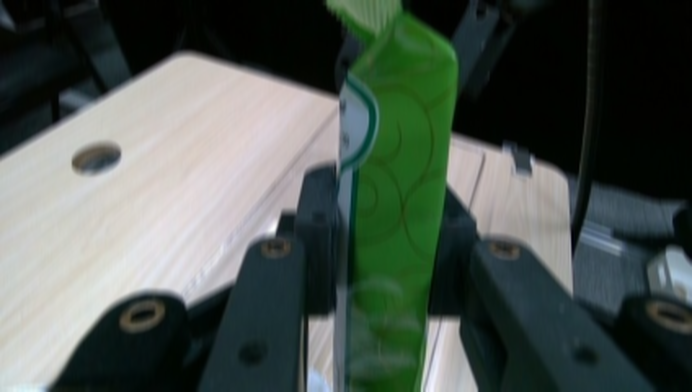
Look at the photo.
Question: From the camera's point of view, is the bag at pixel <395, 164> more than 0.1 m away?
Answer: No

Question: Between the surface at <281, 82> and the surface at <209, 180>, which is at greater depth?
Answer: surface at <281, 82>

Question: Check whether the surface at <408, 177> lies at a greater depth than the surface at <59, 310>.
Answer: No

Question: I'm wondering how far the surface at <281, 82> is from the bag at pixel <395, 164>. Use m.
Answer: 0.497

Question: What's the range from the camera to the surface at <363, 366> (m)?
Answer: 0.092

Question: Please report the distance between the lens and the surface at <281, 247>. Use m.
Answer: 0.078

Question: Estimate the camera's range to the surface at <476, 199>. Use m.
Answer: 0.409

